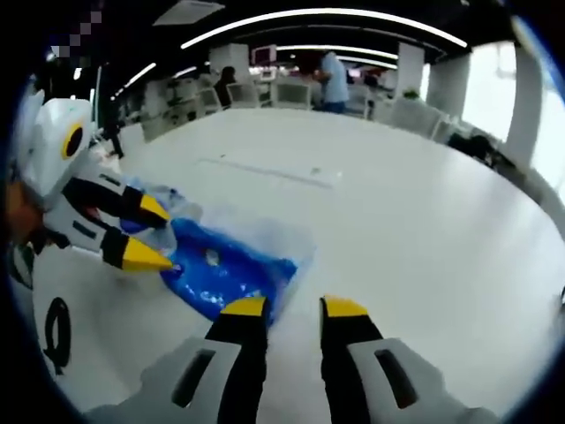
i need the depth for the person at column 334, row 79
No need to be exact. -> ~1804 mm.
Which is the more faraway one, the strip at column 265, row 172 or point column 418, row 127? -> Point column 418, row 127.
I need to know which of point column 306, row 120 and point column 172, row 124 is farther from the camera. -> Point column 172, row 124.
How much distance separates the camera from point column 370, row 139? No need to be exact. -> ~465 mm.
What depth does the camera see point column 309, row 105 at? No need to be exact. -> ~2025 mm.
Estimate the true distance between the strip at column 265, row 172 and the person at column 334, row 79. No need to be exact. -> ~2249 mm.
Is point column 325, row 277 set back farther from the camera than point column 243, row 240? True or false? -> False.
